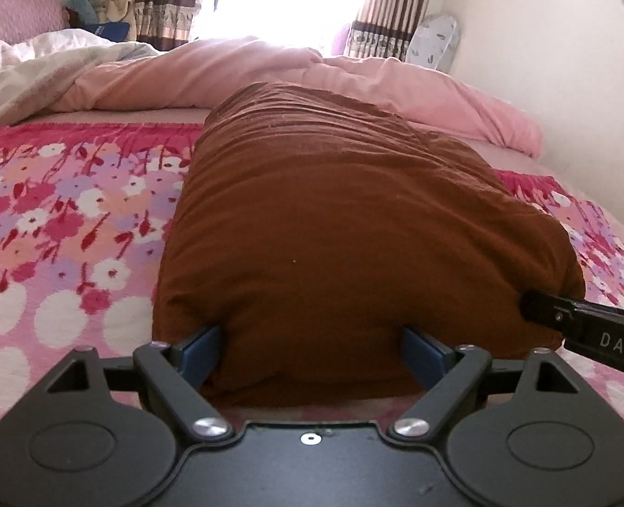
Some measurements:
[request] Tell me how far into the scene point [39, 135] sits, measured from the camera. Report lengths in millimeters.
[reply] 400 mm
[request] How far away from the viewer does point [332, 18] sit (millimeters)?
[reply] 2416 mm
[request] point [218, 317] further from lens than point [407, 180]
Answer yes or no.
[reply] No
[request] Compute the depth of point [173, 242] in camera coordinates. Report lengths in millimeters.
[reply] 176 mm
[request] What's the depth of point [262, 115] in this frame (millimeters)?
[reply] 248 mm
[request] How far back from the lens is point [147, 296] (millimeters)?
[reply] 219 mm
